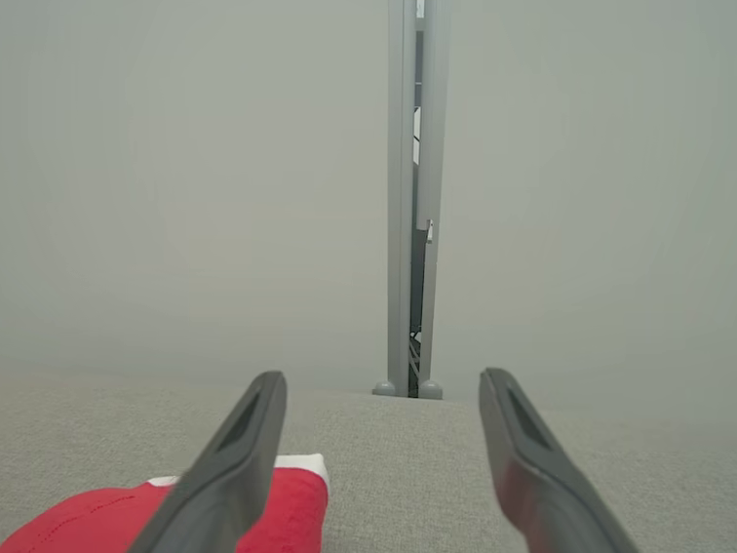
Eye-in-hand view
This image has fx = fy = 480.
Tell me: point <473, 253> or point <95, 332>, which is nearer the camera?
=> Point <473, 253>.
Tell me: point <466, 242> or point <134, 462>, which is nearer the camera?
=> Point <134, 462>.
Point <171, 149> — depth? Report lengths in centimetres.
=> 68 cm.
Point <100, 216> closer than 40 cm to the lens? Write 1 for yes and 0 for no.
=> 0
What depth would a depth sensor at the camera report for point <390, 134>? Report lengths in centimetres.
=> 63 cm.
Distance, point <473, 253> to point <134, 462>? Report lengths in centimetres.
=> 47 cm.
